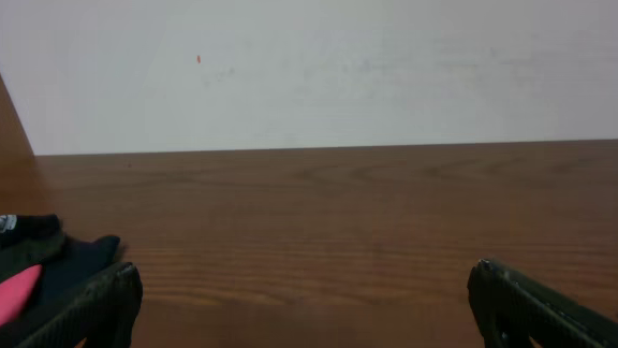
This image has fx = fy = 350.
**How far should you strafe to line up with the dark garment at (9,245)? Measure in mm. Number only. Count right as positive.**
-333

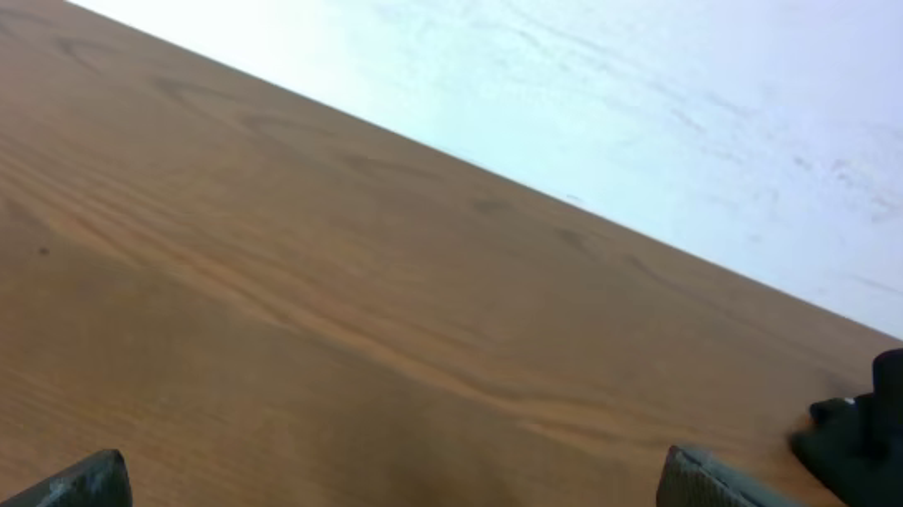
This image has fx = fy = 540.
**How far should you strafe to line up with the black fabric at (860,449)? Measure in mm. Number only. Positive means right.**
326

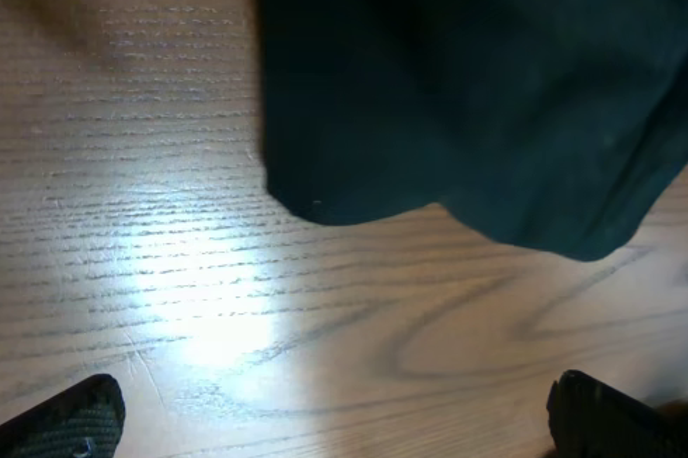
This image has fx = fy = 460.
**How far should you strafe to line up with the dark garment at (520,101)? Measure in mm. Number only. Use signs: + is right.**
76

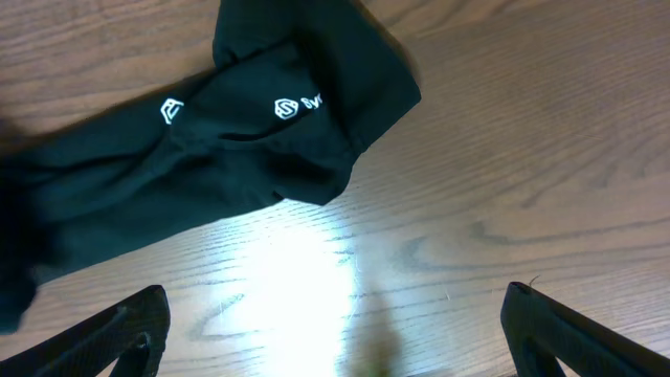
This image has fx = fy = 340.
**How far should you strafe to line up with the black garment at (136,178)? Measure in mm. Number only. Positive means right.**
-166

